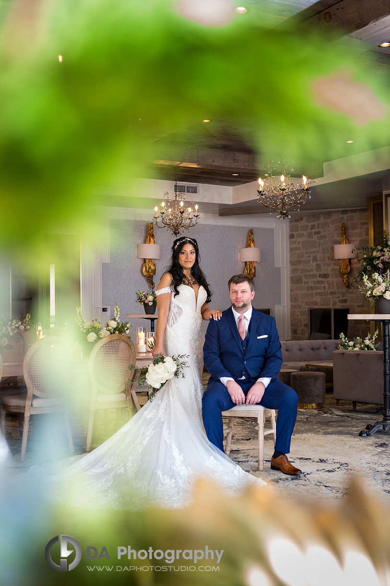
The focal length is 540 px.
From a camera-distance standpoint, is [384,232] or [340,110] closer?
[340,110]

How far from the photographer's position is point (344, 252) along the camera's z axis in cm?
891

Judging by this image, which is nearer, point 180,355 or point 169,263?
point 180,355

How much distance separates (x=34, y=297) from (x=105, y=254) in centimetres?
5

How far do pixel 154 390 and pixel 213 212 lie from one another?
262 inches

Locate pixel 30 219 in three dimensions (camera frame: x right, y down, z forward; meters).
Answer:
(-0.09, -0.04, 0.29)

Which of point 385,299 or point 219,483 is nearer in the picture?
point 219,483

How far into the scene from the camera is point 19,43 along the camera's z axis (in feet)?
0.91

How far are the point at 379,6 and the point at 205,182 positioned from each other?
22.7 ft

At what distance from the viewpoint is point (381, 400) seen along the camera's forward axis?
534 cm

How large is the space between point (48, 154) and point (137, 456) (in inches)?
109

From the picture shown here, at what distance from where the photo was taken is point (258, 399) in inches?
132

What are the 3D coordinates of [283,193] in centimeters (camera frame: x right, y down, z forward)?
(78, -87, 470)

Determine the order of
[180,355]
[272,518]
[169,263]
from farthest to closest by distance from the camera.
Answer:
[169,263], [180,355], [272,518]

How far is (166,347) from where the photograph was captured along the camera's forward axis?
11.0ft

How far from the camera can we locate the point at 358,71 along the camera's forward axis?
0.32m

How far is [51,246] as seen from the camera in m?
0.29

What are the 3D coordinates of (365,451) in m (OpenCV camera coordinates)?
(1.27, 1.17, 3.99)

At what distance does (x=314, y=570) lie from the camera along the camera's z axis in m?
0.37

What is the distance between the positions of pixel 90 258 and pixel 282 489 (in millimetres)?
378

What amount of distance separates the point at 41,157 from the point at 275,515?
294mm

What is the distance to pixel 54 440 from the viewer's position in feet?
2.13

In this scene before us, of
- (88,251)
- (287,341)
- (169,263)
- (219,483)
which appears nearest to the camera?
(88,251)
